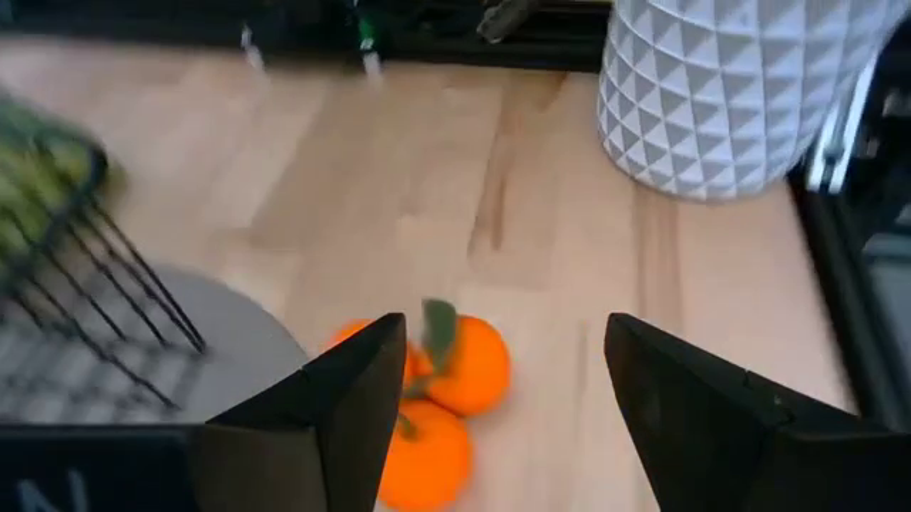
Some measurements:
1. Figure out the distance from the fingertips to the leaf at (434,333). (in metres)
0.11
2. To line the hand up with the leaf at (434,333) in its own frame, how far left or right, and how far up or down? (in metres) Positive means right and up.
[-0.02, -0.05]
